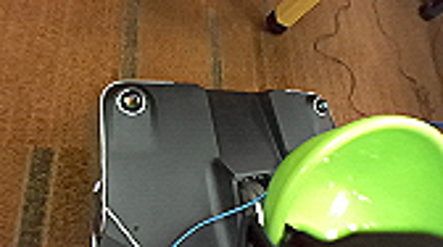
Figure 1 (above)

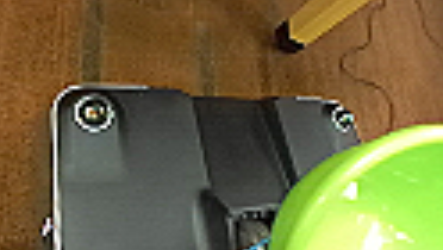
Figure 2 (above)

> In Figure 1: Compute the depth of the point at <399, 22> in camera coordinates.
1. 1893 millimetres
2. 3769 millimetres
1
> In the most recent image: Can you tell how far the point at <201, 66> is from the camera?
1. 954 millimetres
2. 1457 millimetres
1
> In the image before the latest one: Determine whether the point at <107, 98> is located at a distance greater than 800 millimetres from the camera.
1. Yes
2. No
2
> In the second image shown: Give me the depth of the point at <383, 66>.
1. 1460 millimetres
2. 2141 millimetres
1
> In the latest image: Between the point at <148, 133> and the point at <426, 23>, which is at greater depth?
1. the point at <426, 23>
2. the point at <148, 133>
1
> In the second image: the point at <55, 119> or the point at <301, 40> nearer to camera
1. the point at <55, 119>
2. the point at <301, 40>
1
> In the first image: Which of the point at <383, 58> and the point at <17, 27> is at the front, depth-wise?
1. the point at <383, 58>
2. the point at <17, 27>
2
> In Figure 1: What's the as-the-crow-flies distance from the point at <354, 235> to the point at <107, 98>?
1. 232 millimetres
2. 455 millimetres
2
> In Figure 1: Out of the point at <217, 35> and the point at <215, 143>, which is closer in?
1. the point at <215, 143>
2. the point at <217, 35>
1
